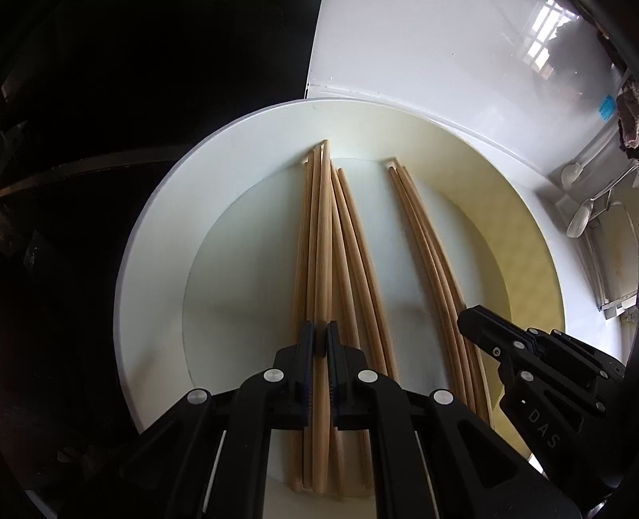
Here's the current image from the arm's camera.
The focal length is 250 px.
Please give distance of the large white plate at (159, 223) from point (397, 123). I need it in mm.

About 180 millimetres apart.

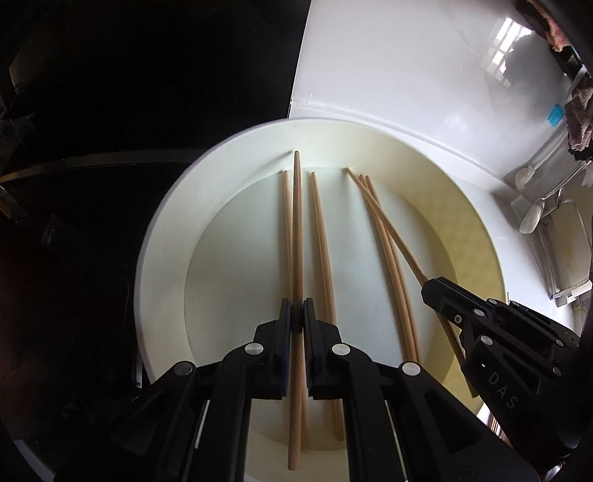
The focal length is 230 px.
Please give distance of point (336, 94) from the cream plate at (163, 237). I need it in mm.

About 262 millimetres apart.

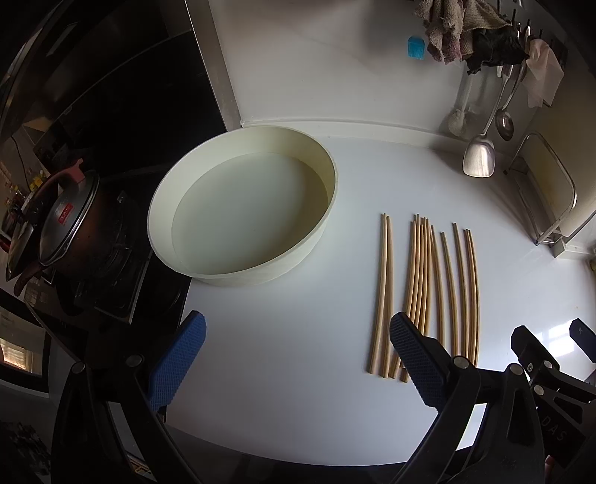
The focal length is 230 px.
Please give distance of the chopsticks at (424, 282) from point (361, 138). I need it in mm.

About 335 millimetres apart.

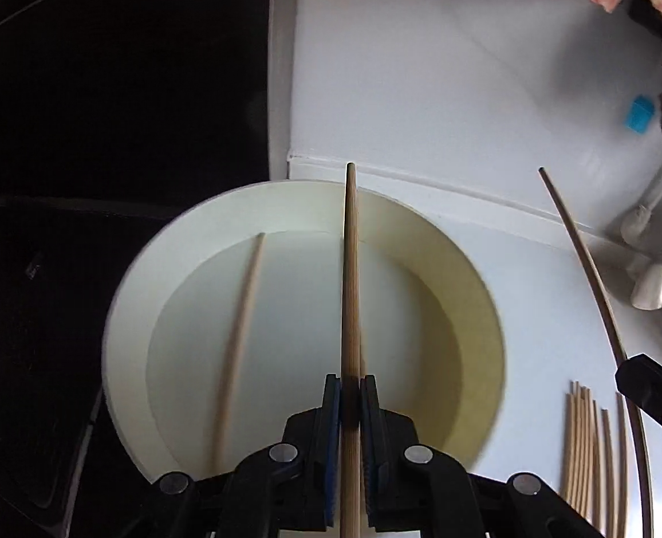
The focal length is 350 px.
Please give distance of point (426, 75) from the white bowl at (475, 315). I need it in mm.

About 239 millimetres apart.

